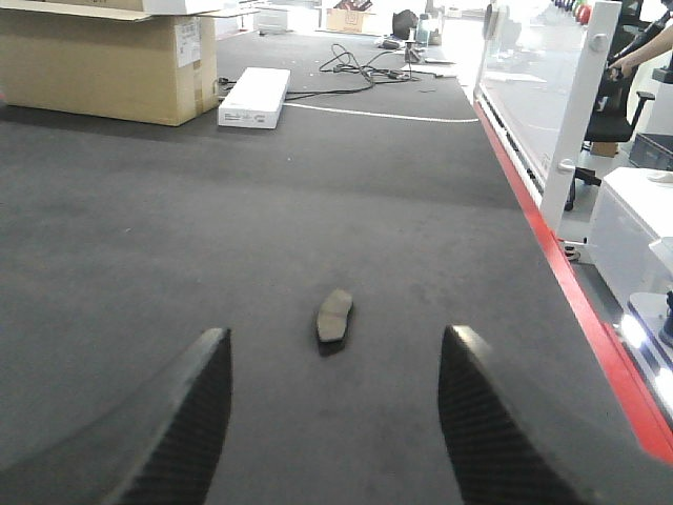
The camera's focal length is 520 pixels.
Checking: how far is the spot at [45, 105] from my camera right now?
Answer:
about 1255 mm
Compared to the white rail post at [578, 117], how much farther from the lens is the spot at [542, 73]?
Answer:
about 252 mm
Would the spot at [422, 180] be farther from the viewpoint than the spot at [135, 289]?
Answer:
yes
In three-dimensional space, how far apart are the spot at [542, 73] and the white rail post at [578, 117]?
Answer:
about 296 mm
dist the spot at [422, 180] to the spot at [46, 75]?
Answer:
about 905 mm
Find the depth of the spot at [110, 477].
Answer:
about 63 mm
distance camera the spot at [46, 75]
Answer:
about 1221 mm
Distance of the spot at [555, 298] from camera < 300 mm?
Answer:
no
